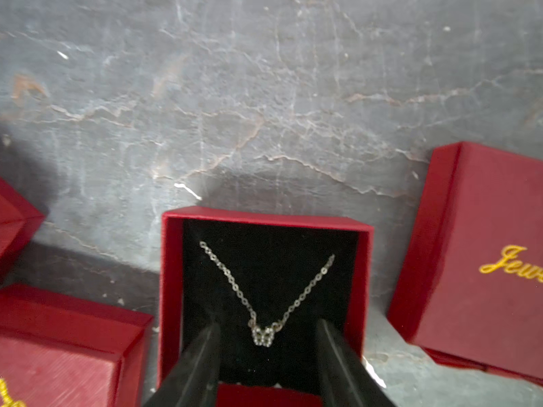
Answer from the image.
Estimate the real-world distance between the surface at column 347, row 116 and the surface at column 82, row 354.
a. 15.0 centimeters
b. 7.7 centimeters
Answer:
a
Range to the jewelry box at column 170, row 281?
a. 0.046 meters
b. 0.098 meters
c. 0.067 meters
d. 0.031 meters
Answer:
b
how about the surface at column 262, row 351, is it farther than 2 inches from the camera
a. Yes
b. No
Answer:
a
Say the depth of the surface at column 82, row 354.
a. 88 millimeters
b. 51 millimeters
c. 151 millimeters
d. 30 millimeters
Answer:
a
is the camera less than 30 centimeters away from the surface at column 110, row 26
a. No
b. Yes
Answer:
b
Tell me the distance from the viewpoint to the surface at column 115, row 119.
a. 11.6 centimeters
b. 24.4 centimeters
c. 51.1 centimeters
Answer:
a
